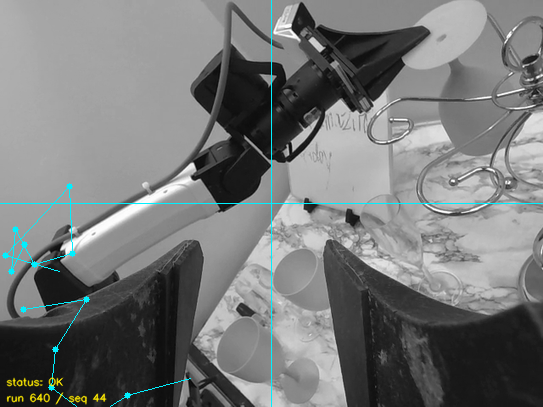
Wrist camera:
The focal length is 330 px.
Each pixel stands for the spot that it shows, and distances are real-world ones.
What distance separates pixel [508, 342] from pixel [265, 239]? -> 88.5 cm
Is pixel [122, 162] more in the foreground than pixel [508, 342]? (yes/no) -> no
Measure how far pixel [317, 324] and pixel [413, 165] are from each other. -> 40.0 cm
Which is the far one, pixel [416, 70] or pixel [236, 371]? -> pixel [416, 70]
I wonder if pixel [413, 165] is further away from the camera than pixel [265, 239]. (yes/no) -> no
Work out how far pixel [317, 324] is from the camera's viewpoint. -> 62.3 cm
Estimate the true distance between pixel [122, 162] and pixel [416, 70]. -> 67.3 cm
